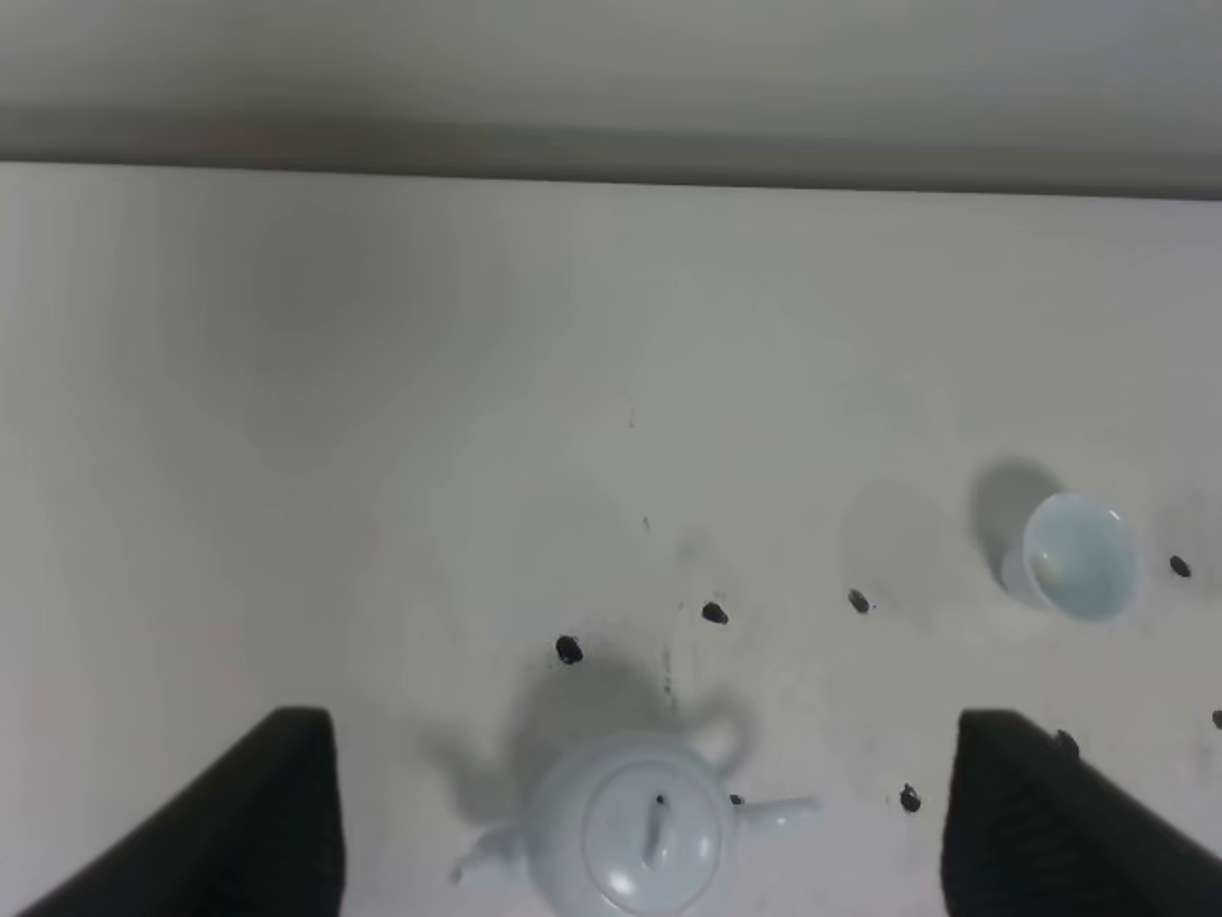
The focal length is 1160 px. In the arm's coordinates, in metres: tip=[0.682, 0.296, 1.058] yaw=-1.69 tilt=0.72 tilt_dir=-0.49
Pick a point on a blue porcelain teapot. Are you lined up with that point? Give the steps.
Blue porcelain teapot: at (621, 862)
Going straight down, the gripper lands at: (354, 773)
Offset right in the image ~ 0.078 m
Offset up in the image ~ -0.028 m
Image right, in the arm's axes = (cos(yaw), sin(yaw)) = (cos(-1.69), sin(-1.69)) = (-0.119, -0.993)
Image up, in the arm's axes = (-sin(yaw), cos(yaw)) = (0.993, -0.119)
Move = offset right * image right + offset up * image up = 0.078 * (-0.119, -0.993) + (-0.028) * (0.993, -0.119) = (-0.037, -0.074) m
New position = tip + move = (0.682, 0.296) + (-0.037, -0.074) = (0.645, 0.222) m
Length of the move = sqrt((-0.037)**2 + (-0.074)**2) = 0.083 m
Lined up (within 0.02 m)? 0.083 >= 0.02, so no
